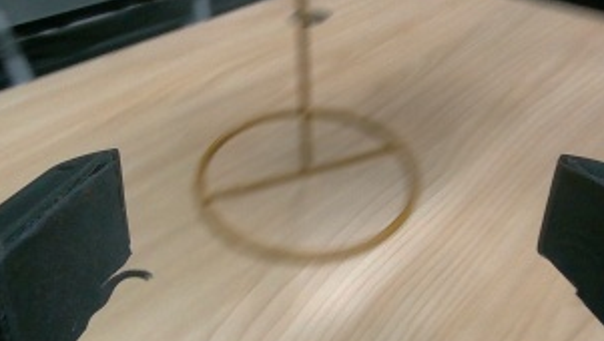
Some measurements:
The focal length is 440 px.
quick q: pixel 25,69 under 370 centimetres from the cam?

yes

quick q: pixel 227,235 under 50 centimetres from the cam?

yes

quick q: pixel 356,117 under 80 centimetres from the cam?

yes

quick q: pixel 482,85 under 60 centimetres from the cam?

yes

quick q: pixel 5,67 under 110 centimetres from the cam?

no

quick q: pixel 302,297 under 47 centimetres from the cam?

yes

